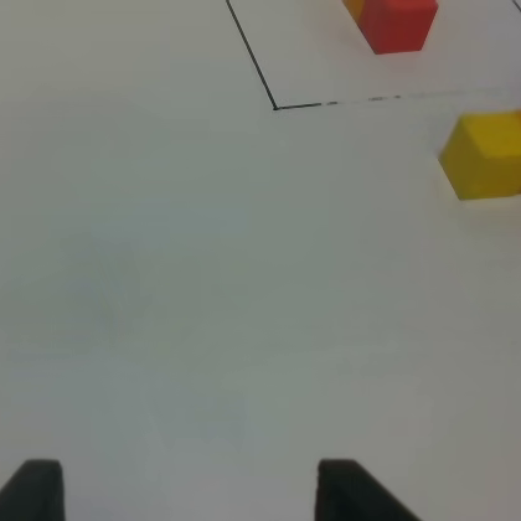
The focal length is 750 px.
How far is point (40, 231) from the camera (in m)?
0.451
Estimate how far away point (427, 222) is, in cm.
48.1
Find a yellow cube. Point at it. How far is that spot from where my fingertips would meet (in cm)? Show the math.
Where the fingertips would meet: pixel (197, 485), depth ≈ 12.4 cm
Yellow cube: pixel (488, 155), depth ≈ 47.6 cm
Forward = object depth − fingertip depth = 47.6 − 12.4 = 35.2 cm
Right of the fingertips ≈ 19.2 cm
Down from the fingertips ≈ -12.2 cm
Total distance = √(forward² + right² + down²) = √(35.2² + 19.2² + (-12.2)²) = 41.9 cm
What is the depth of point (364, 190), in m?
0.495
